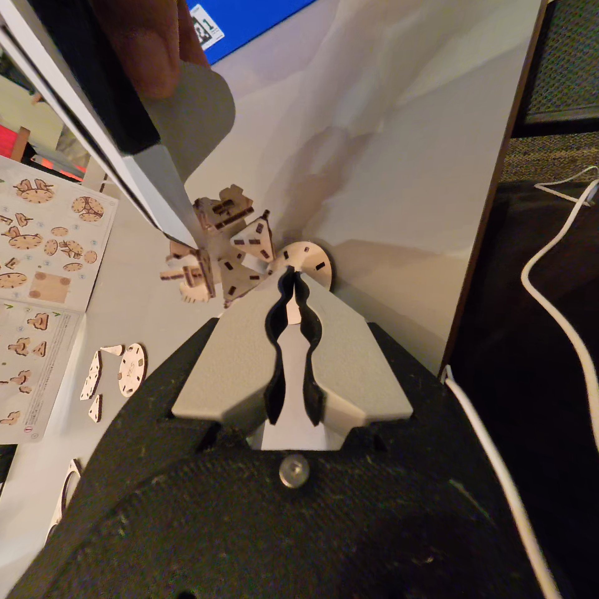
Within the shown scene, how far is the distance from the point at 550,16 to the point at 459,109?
0.170 feet

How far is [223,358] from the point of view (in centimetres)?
8.0

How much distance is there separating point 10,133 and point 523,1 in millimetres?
2178

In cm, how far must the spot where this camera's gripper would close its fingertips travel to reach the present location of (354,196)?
5.8

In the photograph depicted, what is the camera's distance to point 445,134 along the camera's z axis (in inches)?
5.01

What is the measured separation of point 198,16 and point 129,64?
0.856 ft

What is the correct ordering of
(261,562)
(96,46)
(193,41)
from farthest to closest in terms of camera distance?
(193,41) → (96,46) → (261,562)

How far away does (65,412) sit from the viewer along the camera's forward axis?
34.1 centimetres

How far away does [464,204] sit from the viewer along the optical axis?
0.380ft

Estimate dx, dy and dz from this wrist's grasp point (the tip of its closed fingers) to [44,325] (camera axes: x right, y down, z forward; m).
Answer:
(-0.352, 0.050, 0.195)

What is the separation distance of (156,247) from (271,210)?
0.562ft

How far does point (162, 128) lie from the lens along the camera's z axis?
0.322 feet

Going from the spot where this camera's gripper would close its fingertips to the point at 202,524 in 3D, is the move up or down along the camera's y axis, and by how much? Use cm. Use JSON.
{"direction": "down", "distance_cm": 5.3}

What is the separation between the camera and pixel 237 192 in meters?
0.135

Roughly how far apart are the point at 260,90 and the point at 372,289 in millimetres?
223

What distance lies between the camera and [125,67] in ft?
0.264

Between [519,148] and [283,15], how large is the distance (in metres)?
0.788

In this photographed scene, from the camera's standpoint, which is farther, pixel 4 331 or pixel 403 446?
pixel 4 331

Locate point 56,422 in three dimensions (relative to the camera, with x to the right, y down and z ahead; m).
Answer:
(-0.341, 0.172, 0.353)

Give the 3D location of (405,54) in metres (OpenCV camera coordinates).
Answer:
(0.063, -0.146, 0.150)

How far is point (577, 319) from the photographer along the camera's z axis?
3.50 inches

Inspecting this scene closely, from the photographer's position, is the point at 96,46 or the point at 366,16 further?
the point at 366,16

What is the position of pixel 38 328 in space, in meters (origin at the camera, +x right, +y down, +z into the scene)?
(-0.357, 0.040, 0.344)

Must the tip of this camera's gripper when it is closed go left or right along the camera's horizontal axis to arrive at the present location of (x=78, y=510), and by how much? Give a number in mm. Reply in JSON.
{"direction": "left", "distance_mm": 42}

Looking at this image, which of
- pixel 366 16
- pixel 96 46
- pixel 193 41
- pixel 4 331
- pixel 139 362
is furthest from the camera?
pixel 4 331

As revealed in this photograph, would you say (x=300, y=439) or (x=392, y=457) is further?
(x=300, y=439)

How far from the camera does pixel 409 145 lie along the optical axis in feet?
0.449
